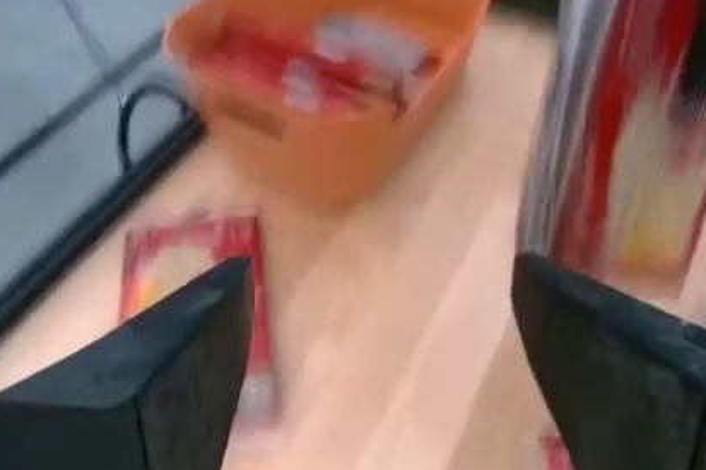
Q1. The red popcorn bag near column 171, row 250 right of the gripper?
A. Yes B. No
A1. B

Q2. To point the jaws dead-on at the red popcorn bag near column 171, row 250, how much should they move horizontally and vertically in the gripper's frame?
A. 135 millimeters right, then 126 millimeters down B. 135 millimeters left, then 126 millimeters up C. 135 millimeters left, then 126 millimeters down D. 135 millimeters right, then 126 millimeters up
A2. C

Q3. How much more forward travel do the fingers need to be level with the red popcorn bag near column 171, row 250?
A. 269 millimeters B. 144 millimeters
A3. A

